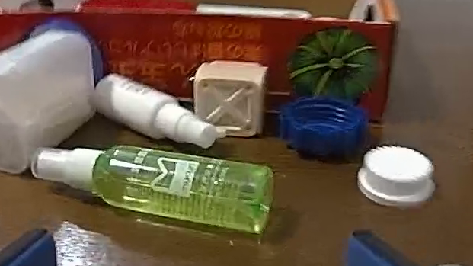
1. The white square bottle at [27, 112] doesn't move. Which direction in the frame, up or down, does the red cardboard box at [180, 43] have to travel to reach it?
Down
2. Going by the photo, to move the beige cube at [231, 98] to where the white square bottle at [27, 112] is, would you go right or left?
Left
3. Left or right: which way does the beige cube at [231, 98] travel to reach the blue cap at [322, 129] in this shot?
Right
4. From the camera's view, does the red cardboard box at [180, 43] sit to the right or to the left of the blue cap at [322, 129]?
Left
5. Would a 20 mm gap between the fingers be too small for the blue cap at [322, 129]?
Yes
6. Work out the camera-relative left/right, up/down and forward/back move that takes the white cap at [397, 177] to the spot where the green spray bottle at [172, 184] is.
Left: 116 mm / down: 0 mm / back: 17 mm
7. Compared with 30 mm, is the beige cube at [231, 98] narrower?
No
